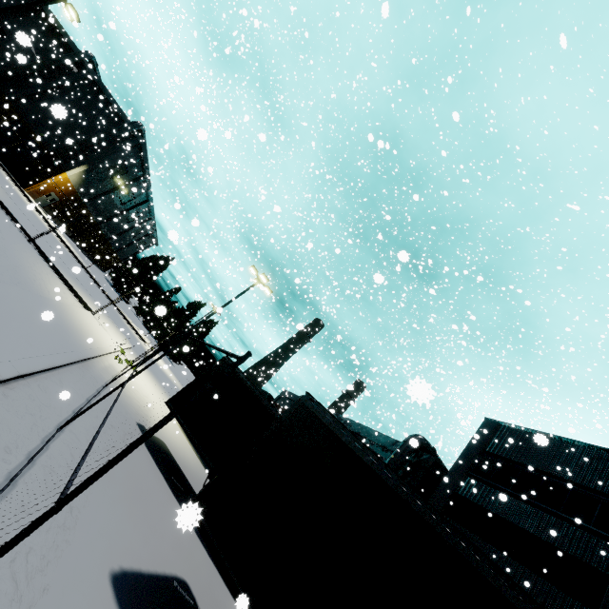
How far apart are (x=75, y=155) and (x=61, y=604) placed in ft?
165

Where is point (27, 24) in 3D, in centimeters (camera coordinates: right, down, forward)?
(-3541, -3578, 3888)

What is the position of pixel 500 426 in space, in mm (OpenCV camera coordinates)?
(12775, 7950, 19797)

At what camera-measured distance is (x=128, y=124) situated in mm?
40625

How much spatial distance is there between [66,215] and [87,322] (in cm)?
4390

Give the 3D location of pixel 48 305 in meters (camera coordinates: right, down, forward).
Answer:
(-9.24, 0.05, 10.98)

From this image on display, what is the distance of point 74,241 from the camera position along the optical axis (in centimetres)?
5753

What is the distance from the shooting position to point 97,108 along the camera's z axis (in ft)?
135

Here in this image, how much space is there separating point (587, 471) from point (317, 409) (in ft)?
57.0

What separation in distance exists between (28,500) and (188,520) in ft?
11.8

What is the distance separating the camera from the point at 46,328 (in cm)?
909

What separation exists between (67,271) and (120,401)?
1495 centimetres

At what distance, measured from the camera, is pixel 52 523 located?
13.8 feet

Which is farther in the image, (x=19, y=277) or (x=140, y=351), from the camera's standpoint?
(x=140, y=351)

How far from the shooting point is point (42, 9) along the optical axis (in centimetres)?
3950

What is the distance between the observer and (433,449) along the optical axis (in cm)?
2209

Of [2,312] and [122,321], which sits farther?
[122,321]

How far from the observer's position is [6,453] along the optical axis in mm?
4375

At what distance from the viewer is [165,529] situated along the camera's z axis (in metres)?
7.46

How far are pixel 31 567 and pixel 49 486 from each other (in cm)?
142

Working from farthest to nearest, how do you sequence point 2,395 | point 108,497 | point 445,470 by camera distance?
1. point 445,470
2. point 108,497
3. point 2,395

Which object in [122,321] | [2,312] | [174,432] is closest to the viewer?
[2,312]

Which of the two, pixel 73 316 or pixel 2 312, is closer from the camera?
pixel 2 312
